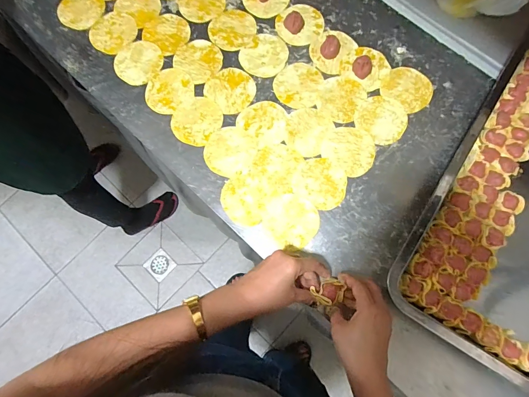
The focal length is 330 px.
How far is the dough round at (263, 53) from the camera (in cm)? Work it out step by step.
Edges: (238, 55), (288, 55)
Physical size ~ 8.8 cm
Size in the image = 288 - 238 = 50 px
Depth = focal length * physical size / size in the image = 330 * 8.8 / 50 = 58.1 cm
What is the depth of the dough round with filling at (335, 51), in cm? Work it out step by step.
Edges: (344, 32), (318, 69)
Physical size ~ 7.7 cm
Size in the image = sqrt((344 - 318)**2 + (69 - 32)**2) = 45 px
Depth = focal length * physical size / size in the image = 330 * 7.7 / 45 = 56.5 cm
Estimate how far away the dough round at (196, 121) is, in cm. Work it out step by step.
Edges: (214, 101), (178, 140)
Physical size ~ 8.7 cm
Size in the image = sqrt((214 - 178)**2 + (140 - 101)**2) = 53 px
Depth = focal length * physical size / size in the image = 330 * 8.7 / 53 = 54.2 cm
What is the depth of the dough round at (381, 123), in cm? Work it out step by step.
Edges: (353, 120), (408, 120)
Physical size ~ 8.9 cm
Size in the image = 408 - 353 = 55 px
Depth = focal length * physical size / size in the image = 330 * 8.9 / 55 = 53.4 cm
